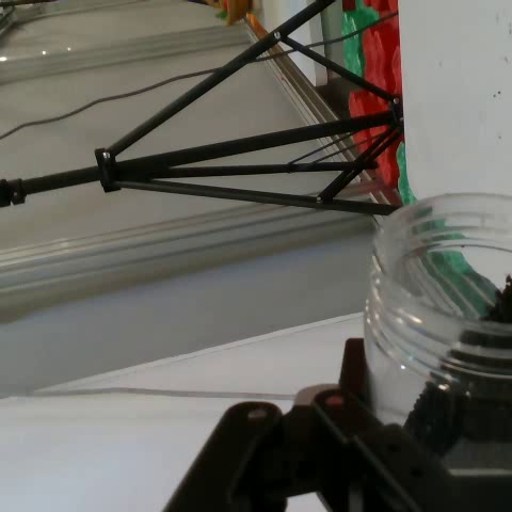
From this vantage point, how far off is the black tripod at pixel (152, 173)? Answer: about 92.9cm
